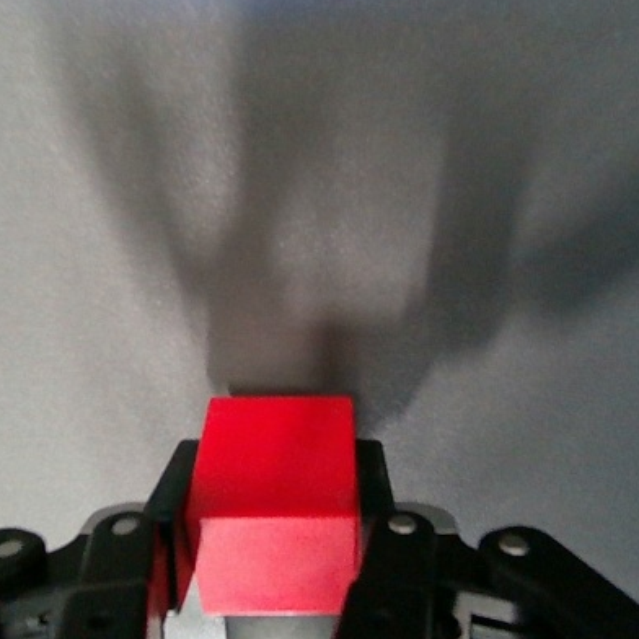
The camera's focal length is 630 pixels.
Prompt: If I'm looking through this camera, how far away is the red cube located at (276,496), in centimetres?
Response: ~12.7 centimetres.

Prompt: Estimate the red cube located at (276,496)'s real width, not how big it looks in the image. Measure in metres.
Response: ~0.035 metres.

